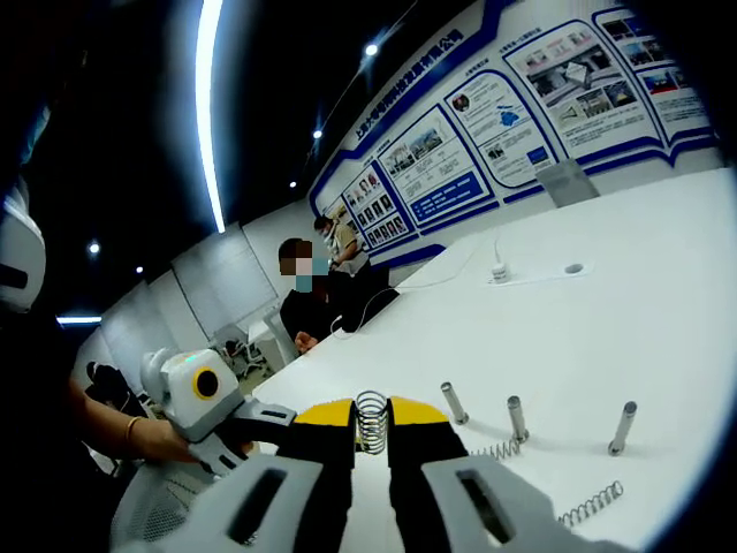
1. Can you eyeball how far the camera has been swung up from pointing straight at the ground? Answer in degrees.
83
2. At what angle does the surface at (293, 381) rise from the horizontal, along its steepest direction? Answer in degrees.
0
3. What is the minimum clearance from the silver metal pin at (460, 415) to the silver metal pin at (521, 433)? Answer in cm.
6.7
